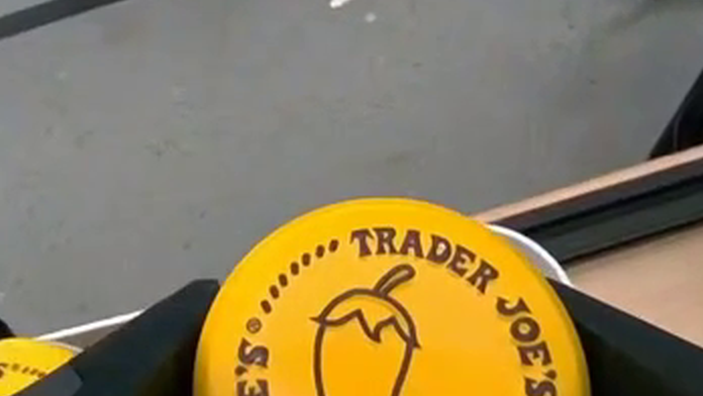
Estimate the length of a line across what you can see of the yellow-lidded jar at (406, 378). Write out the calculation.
True size ≈ 4.7 cm
Endpoints: (194, 378), (588, 378)
Size in pixels = 588 - 194 = 394 px
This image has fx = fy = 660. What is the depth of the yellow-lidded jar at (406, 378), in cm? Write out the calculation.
Depth = focal length × true size / size in pixels = 660 × 4.7 / 394 = 7.9 cm
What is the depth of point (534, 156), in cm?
118.8
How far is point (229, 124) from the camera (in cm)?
132.5
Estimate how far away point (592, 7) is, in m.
1.311
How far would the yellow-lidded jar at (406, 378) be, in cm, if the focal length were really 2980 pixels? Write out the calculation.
Depth = focal length × true size / size in pixels = 2980 × 4.7 / 394 = 35.5 cm
